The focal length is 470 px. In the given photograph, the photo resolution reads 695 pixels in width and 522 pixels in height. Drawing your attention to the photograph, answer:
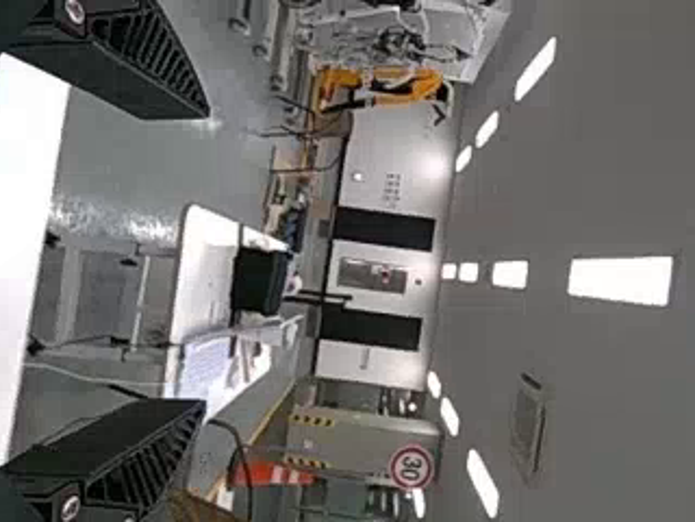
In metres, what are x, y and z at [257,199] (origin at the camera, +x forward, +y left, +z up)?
(4.196, 0.780, 0.545)

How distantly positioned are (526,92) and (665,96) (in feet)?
9.541

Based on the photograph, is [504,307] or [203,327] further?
[504,307]

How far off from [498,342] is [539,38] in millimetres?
3472

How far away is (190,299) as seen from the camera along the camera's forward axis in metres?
1.184

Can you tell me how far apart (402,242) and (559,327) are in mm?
5214

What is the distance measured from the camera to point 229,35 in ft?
10.691

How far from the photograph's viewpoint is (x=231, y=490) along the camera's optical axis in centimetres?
455.9

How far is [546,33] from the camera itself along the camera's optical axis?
4.932m

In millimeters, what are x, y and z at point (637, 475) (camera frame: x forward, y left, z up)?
(2413, -1567, -1160)

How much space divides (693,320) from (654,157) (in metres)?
1.049

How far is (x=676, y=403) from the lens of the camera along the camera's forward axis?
2.181m

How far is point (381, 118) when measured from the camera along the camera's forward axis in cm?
876.3

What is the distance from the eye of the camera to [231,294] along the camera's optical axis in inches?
58.47

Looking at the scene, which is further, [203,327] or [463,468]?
[463,468]

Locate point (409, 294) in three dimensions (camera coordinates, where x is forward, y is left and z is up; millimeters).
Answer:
(8695, -1164, -625)

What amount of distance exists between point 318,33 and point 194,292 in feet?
12.373

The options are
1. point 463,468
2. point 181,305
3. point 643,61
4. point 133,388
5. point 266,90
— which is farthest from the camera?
point 463,468

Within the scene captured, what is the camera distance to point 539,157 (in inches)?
182.03

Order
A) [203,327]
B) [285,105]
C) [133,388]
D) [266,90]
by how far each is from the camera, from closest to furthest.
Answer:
[203,327], [133,388], [266,90], [285,105]

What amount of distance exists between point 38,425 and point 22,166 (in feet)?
5.589

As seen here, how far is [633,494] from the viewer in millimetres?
2420

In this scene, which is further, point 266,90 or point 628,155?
point 266,90
